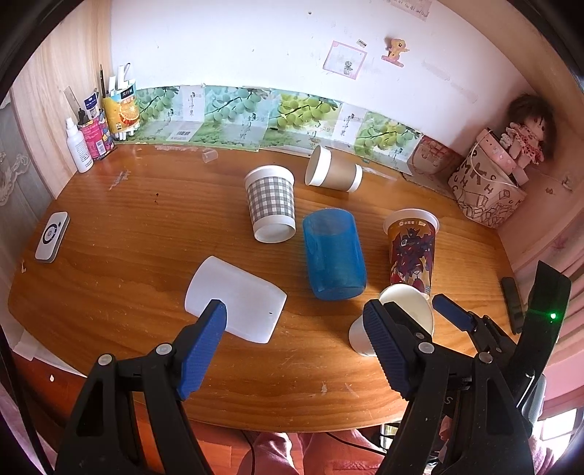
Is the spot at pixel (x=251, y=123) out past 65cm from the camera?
No.
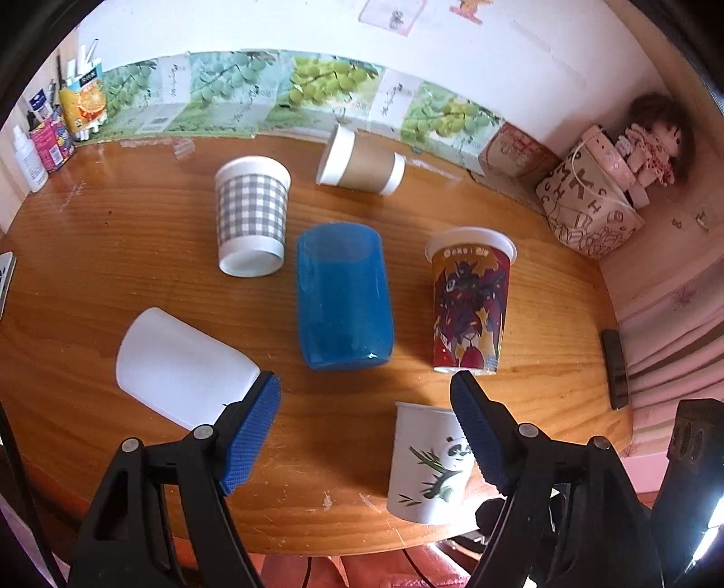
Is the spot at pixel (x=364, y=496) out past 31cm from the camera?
No.
